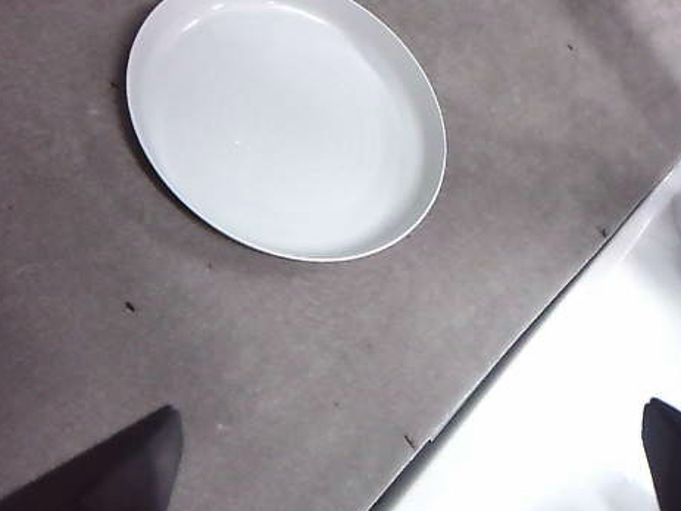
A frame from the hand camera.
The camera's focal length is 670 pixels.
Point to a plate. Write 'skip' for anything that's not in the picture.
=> x=286, y=111
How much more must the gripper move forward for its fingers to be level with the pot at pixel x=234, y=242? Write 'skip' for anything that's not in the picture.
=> skip
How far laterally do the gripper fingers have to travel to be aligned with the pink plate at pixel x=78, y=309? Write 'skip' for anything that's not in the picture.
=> skip
